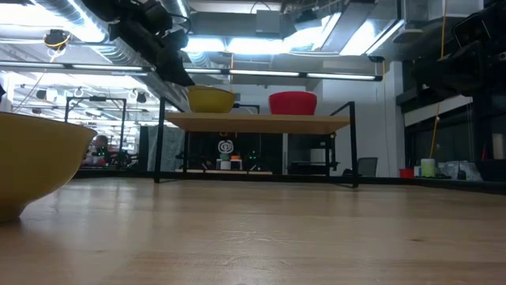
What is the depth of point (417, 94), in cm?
44.9
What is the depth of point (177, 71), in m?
0.618
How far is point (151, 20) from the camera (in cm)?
60.4
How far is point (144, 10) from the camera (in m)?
0.607
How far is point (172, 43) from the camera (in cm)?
53.8
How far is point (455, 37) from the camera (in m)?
0.386
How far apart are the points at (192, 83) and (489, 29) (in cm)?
54.7
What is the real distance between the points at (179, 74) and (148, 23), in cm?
13.6
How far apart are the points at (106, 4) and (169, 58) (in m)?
0.165
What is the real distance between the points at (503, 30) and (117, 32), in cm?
67.7
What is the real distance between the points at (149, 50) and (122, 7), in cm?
9.5
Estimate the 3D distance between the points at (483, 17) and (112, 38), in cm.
66.2
